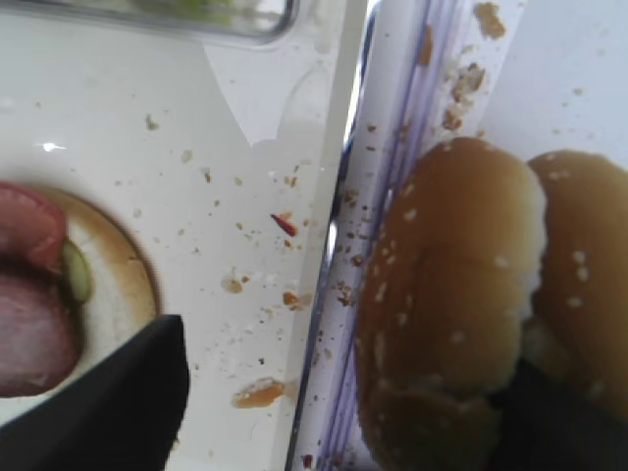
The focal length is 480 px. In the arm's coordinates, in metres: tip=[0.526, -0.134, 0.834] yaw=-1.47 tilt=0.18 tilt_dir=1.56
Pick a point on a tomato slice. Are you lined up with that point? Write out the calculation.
Tomato slice: at (33, 226)
Going straight down, the gripper lands at: (345, 252)
Error right in the image ≈ -0.103 m
Error up in the image ≈ 0.012 m
Image right, in the arm's axes = (cos(yaw), sin(yaw)) = (cos(-1.47), sin(-1.47)) = (0.101, -0.995)
Image up, in the arm's axes = (-sin(yaw), cos(yaw)) = (0.995, 0.101)
Move = error right * image right + error up * image up = -0.103 * (0.101, -0.995) + 0.012 * (0.995, 0.101) = (0.002, 0.104) m
New position = tip + move = (0.526, -0.134) + (0.002, 0.104) = (0.528, -0.030) m
Length of the move = sqrt(0.002^2 + 0.104^2) = 0.104 m
Lined up (within 0.02 m)? 0.104 >= 0.02, so no
